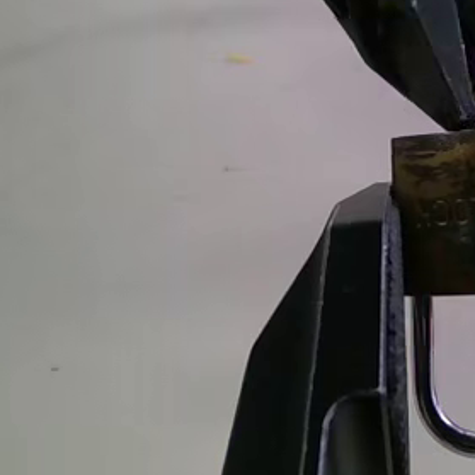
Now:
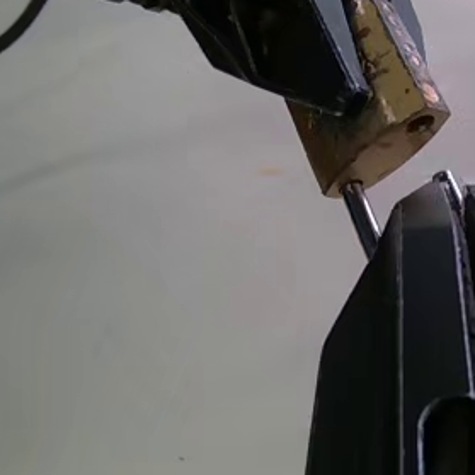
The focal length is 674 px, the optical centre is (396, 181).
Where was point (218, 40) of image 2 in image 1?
moved
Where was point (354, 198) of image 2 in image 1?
moved
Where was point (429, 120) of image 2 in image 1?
moved
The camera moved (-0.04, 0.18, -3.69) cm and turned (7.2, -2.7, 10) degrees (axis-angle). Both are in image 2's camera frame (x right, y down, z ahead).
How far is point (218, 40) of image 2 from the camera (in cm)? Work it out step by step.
Match in image 1: it moved, so can't triangulate
Depth by eye ≈ 11.5 cm
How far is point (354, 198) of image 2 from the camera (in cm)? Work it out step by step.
Match in image 1: it moved, so can't triangulate
Depth by eye ≈ 11.5 cm
